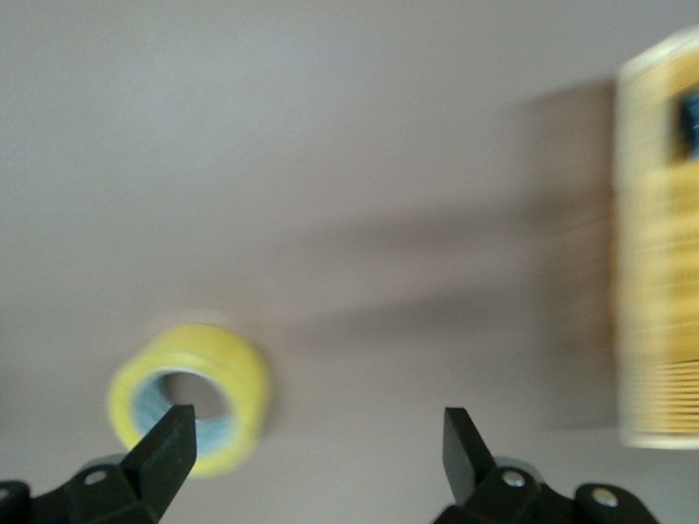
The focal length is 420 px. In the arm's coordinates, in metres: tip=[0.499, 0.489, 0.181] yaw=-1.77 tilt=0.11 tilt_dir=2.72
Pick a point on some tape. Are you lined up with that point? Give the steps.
Tape: at (204, 349)
Going straight down, the gripper lands at: (341, 287)
Gap right in the picture ~ -0.103 m
Gap up in the picture ~ -0.038 m
Picture right, in the arm's axes = (cos(yaw), sin(yaw)) = (cos(-1.77), sin(-1.77)) = (-0.198, -0.980)
Picture up, in the arm's axes = (-sin(yaw), cos(yaw)) = (0.980, -0.198)
Move = gap right * picture right + gap up * picture up = -0.103 * (-0.198, -0.980) + (-0.038) * (0.980, -0.198) = (-0.017, 0.108) m
Target = tip + move = (0.499, 0.489) + (-0.017, 0.108) = (0.482, 0.597) m
Distance to move = sqrt((-0.017)**2 + 0.108**2) = 0.109 m
Lined up (within 0.02 m)? 0.109 >= 0.02, so no
